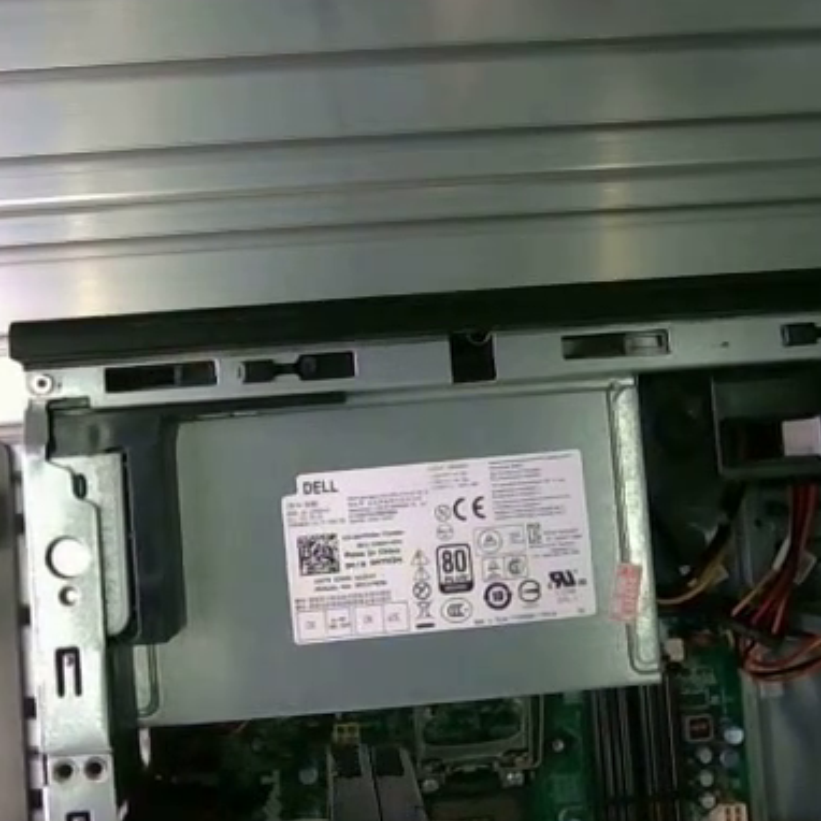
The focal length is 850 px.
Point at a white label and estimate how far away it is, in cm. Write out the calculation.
Position in the image: (461, 542)
Endpoints: (288, 561), (588, 533)
Size in pixels = sqrt((588 - 288)^2 + (561 - 533)^2) = 301 px
Physical size: about 7.7 cm
Depth = focal length * physical size / size in pixels = 850 * 7.7 / 301 = 21.7 cm
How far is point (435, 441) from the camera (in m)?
0.22
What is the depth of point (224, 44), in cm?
38.1
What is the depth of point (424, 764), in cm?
34.6
